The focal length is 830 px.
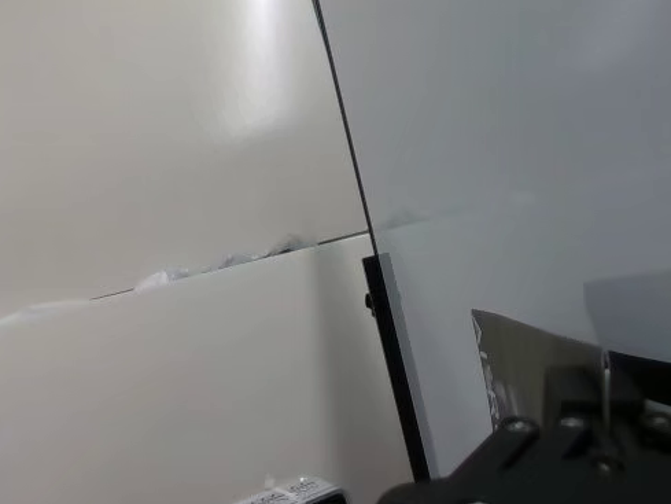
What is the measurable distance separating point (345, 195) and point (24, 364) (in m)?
0.485

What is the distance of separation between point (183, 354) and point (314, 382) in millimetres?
172

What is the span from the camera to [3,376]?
3.541 feet

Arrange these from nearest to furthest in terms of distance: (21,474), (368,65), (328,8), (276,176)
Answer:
1. (368,65)
2. (328,8)
3. (21,474)
4. (276,176)

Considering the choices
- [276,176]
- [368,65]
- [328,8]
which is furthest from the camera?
[276,176]

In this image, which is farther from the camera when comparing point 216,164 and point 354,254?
point 216,164

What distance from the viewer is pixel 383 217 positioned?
0.807 meters

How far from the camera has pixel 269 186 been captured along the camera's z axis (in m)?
1.229

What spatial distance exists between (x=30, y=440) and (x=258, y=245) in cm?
38.8

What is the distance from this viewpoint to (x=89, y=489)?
1049mm

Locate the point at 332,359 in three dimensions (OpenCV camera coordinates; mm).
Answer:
(-3, 136, 1057)

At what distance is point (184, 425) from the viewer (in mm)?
1056

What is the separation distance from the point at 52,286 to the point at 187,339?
26.9 centimetres

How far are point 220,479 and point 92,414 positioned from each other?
18.1 cm

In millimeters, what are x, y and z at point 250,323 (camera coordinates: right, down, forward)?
(-109, 92, 1071)

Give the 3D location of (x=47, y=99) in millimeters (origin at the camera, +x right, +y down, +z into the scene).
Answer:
(-431, -228, 1279)

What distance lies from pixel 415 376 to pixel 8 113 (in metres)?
0.788

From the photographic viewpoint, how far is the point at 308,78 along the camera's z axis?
1.261 meters

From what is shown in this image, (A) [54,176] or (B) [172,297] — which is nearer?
(B) [172,297]

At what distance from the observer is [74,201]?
1245 mm

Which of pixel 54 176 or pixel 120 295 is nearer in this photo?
pixel 120 295

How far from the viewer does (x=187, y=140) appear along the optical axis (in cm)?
125.2

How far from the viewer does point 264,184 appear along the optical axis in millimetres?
1230
